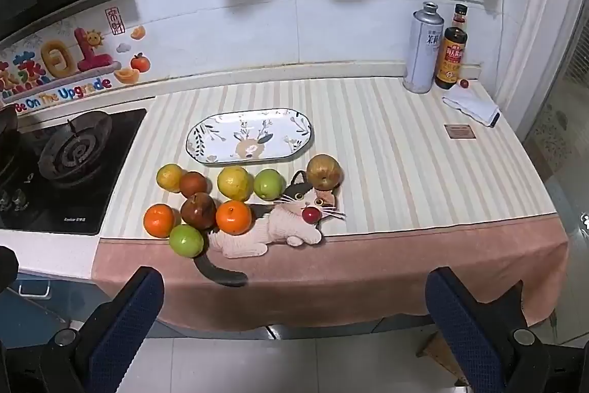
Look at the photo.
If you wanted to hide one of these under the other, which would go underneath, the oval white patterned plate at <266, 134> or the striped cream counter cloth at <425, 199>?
the oval white patterned plate
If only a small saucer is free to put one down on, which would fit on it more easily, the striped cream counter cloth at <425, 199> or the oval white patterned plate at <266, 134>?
the oval white patterned plate
